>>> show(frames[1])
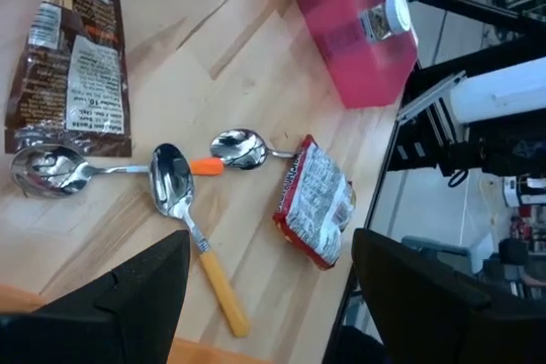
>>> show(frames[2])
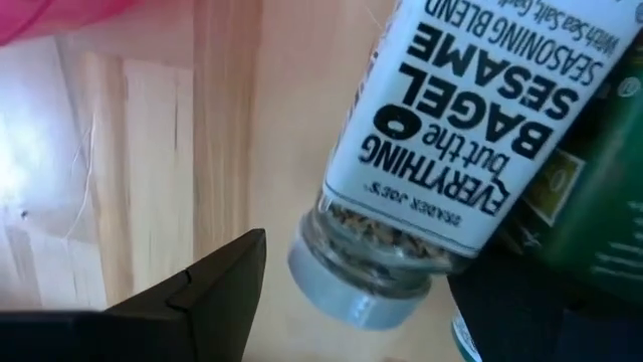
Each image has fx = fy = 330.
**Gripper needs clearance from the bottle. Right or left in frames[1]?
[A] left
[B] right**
[A]

